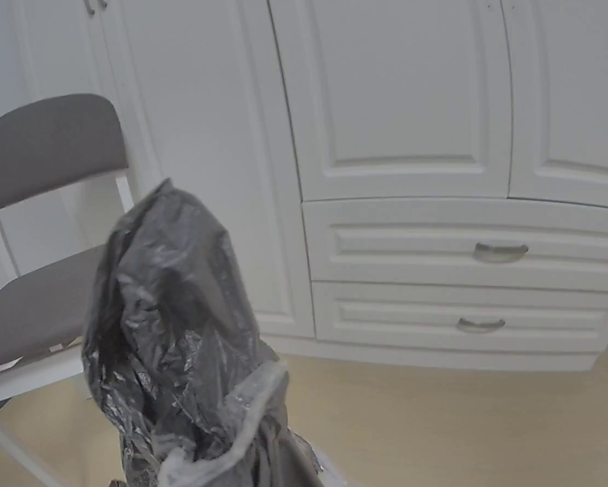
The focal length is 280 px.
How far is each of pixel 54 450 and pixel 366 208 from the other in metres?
0.98

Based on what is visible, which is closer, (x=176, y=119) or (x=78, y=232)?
(x=176, y=119)

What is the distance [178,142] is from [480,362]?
0.90 m

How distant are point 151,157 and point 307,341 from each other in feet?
2.05

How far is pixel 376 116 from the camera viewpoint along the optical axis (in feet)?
1.63

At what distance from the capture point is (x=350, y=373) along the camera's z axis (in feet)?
2.31

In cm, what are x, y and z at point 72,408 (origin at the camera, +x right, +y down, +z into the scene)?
(-68.4, 47.9, 57.5)

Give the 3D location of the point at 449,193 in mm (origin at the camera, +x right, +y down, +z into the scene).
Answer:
(272, -97, 517)

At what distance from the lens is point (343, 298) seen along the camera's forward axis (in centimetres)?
65.9

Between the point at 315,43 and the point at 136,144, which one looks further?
the point at 136,144

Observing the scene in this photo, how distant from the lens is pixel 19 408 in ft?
1.77

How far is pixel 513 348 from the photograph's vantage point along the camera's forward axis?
0.60 m

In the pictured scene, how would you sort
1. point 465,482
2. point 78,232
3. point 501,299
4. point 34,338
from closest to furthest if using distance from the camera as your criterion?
point 34,338, point 465,482, point 501,299, point 78,232

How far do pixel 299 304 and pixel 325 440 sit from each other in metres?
0.32

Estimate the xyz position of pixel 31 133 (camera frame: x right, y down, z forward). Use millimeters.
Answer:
(-570, -269, 429)

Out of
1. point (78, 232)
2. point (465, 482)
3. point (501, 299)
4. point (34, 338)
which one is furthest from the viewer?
point (78, 232)

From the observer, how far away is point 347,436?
20.83 inches

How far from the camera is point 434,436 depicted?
50.6 centimetres

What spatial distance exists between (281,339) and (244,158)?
19.26 inches

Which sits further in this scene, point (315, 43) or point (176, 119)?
point (176, 119)

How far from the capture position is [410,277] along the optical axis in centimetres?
59.6

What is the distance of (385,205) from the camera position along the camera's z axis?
0.55 m

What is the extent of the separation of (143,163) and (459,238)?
0.73 m
